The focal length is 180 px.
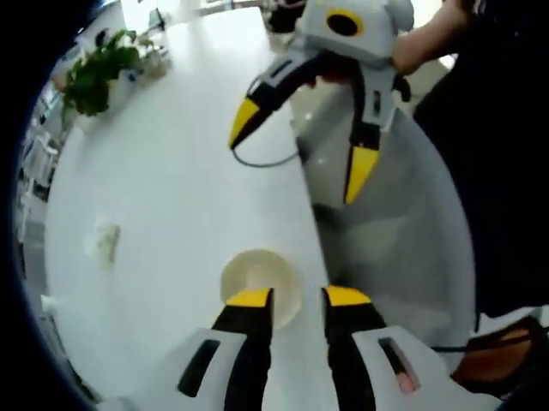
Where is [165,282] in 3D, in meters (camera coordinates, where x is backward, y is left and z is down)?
(-0.225, 0.207, 0.115)

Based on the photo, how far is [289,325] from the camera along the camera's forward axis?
22.9cm

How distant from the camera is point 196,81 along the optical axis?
35.5 centimetres

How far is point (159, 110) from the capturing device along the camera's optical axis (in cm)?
32.0

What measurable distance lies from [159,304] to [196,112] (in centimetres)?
39.0

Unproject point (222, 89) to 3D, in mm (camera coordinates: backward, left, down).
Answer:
(-346, 174, -295)

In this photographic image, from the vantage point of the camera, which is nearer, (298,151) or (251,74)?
(298,151)

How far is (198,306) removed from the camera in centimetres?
22.2

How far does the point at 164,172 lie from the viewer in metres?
0.275

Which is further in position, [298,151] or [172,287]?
[298,151]

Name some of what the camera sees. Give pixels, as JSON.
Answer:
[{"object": "thin dark cable", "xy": [261, 165]}, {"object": "potted plant", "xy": [99, 73]}]

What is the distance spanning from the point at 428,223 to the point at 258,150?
28.4 cm

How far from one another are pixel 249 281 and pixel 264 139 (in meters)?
0.247

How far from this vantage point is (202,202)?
26.7 centimetres

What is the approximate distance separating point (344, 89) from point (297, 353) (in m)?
0.402

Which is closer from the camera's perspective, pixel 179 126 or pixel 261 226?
pixel 261 226

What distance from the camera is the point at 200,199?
26.9 centimetres

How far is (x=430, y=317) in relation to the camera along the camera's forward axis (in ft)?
0.503
